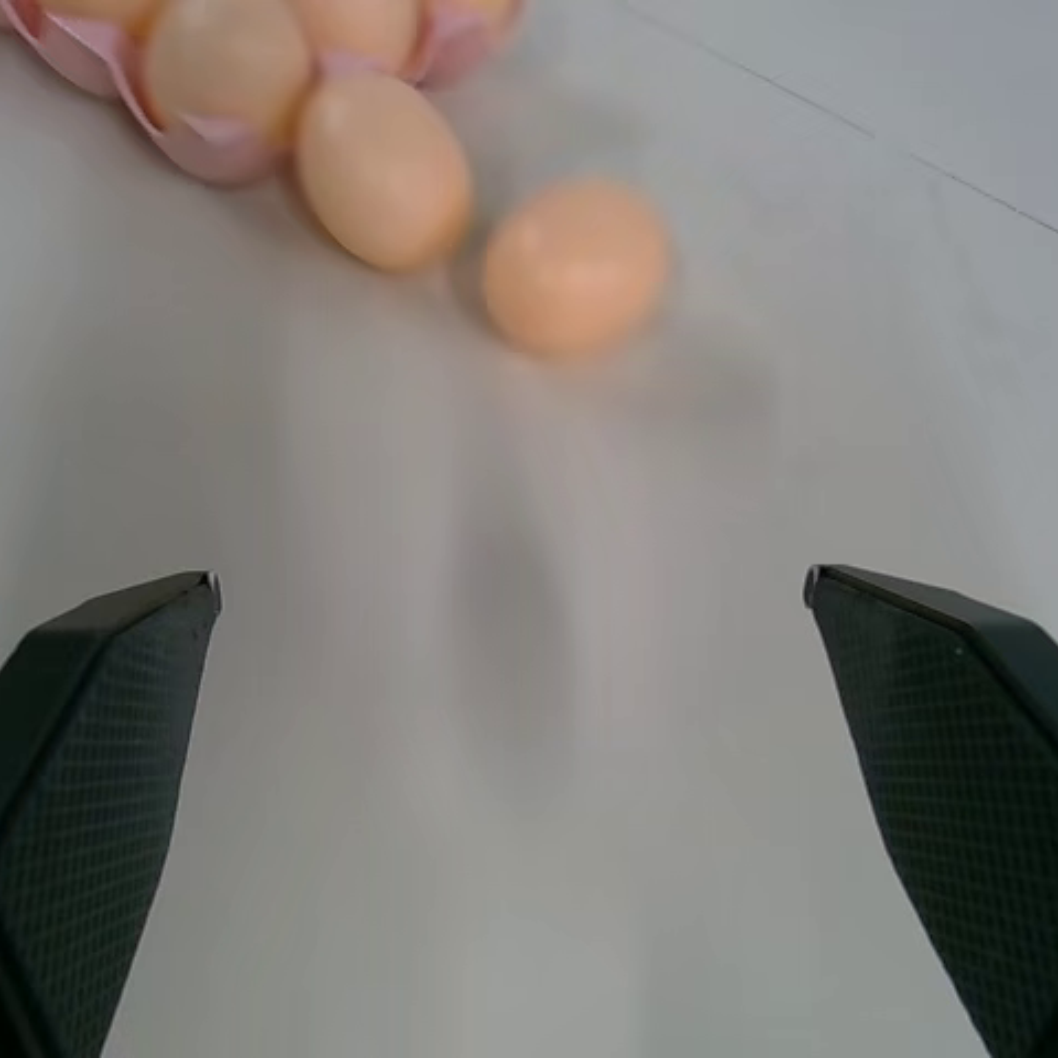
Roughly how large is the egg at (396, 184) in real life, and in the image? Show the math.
True size: about 4.9 cm
Edge pixels: (311, 99), (457, 246)
Size in the image = sqrt((457 - 311)^2 + (246 - 99)^2) = 207 px
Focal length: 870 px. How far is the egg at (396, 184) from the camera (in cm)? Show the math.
Depth = focal length * true size / size in the image = 870 * 4.9 / 207 = 20.6 cm
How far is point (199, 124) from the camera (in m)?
0.207
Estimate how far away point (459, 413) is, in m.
0.217
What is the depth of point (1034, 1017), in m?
0.064
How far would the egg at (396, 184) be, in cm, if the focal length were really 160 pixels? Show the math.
Depth = focal length * true size / size in the image = 160 * 4.9 / 207 = 3.8 cm
